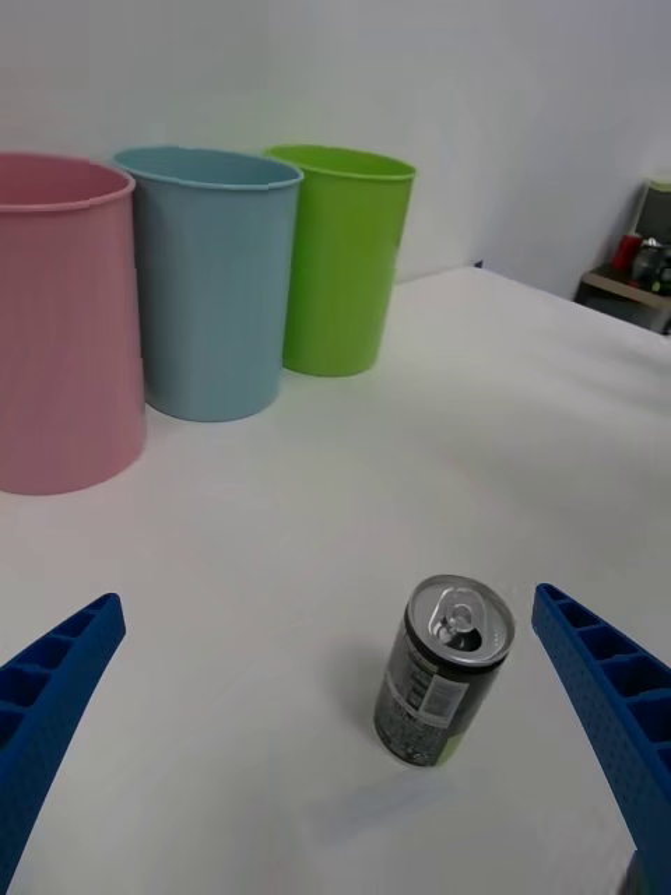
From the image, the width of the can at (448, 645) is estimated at 4.9 centimetres.
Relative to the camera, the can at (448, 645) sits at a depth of 25.9 centimetres.
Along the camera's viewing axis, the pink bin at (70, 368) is 39.5 centimetres out.
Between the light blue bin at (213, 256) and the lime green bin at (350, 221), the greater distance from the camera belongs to the lime green bin.
